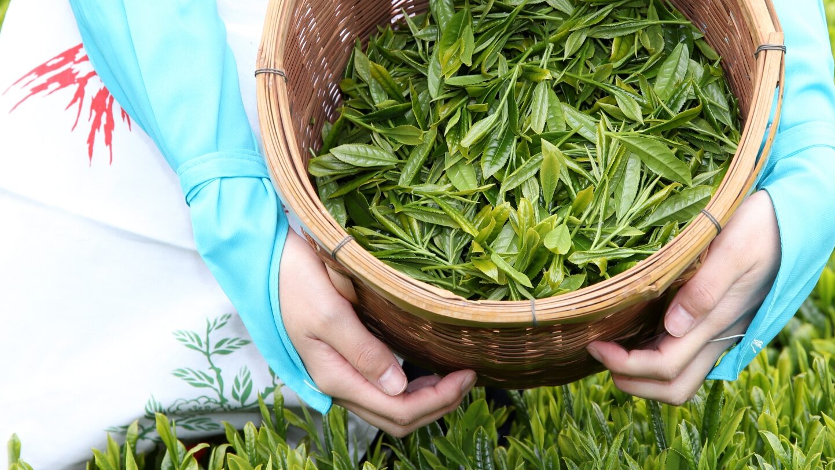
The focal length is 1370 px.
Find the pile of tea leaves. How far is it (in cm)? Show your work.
Pixel: (528, 135)
Endpoints: (315, 179), (726, 87)
Size in the image = sqrt((726 - 315)**2 + (179 - 87)**2) = 421 px
Real size ~ 24.5 cm
Distance from the camera = focal length * real size / size in the image = 1370 * 24.5 / 421 = 79.7 cm
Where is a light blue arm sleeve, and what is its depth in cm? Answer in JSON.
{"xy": [188, 116], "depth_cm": 75.8}
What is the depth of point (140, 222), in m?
0.824
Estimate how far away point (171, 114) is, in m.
0.757
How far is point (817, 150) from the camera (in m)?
0.745
